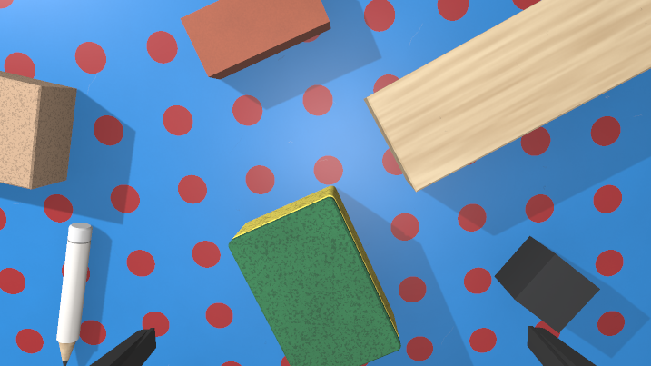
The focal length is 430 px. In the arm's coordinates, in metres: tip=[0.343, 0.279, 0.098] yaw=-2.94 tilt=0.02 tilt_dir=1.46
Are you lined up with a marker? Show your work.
Marker: pixel (73, 287)
Spot straight below the gripper: (343, 242)
Gap right in the picture ≈ -0.153 m
Gap up in the picture ≈ -0.035 m
Picture right, in the arm's axes = (cos(yaw), sin(yaw)) = (cos(-2.94), sin(-2.94)) = (-0.980, -0.200)
Picture up, in the arm's axes = (-sin(yaw), cos(yaw)) = (0.200, -0.980)
Move = gap right × picture right + gap up × picture up = -0.153 × (-0.980, -0.200) + (-0.035) × (0.200, -0.980) = (0.143, 0.065) m
Target = tip + move = (0.343, 0.279) + (0.143, 0.065) = (0.486, 0.344) m
Length of the move = √(0.143² + 0.065²) = 0.157 m
Lined up (within 0.02 m)? 0.157 ≥ 0.02, so no
